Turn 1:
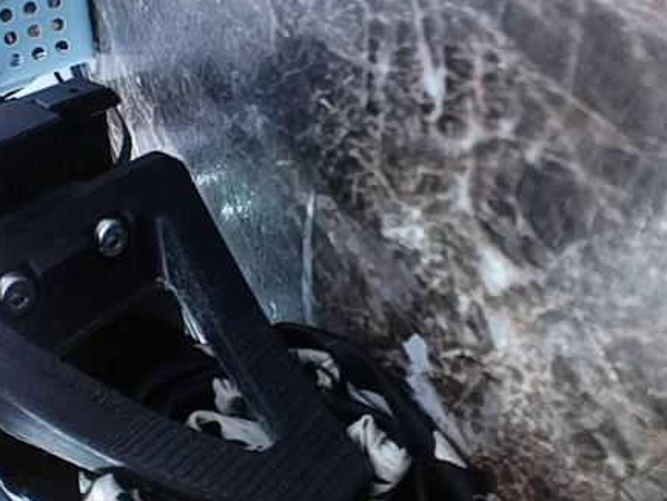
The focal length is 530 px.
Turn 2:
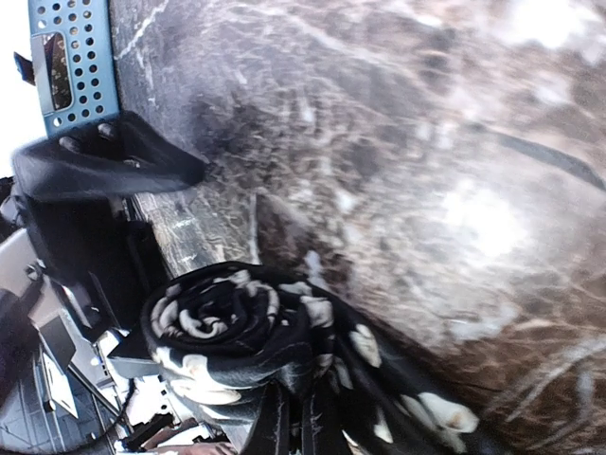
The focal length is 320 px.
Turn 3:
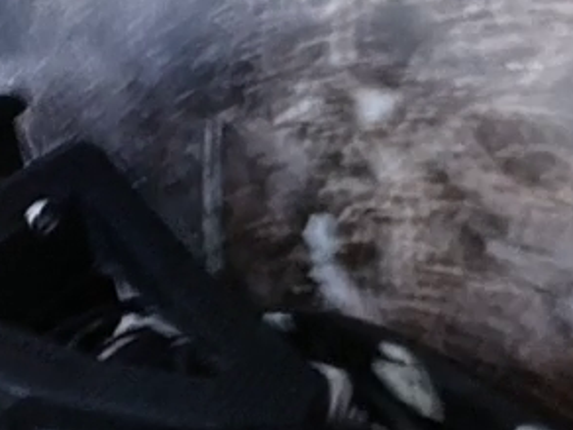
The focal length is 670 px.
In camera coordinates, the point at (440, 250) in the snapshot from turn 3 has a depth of 81 millimetres.
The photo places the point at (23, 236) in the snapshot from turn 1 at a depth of 85 millimetres.
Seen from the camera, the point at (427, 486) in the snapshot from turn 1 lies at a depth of 75 millimetres.
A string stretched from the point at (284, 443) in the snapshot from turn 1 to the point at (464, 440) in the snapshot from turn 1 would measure 27 millimetres.
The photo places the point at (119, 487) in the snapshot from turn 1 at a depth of 67 millimetres.
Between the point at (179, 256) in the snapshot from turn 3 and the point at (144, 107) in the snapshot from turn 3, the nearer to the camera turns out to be the point at (179, 256) in the snapshot from turn 3.
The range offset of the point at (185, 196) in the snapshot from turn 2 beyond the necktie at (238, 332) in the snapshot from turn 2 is 99 millimetres.
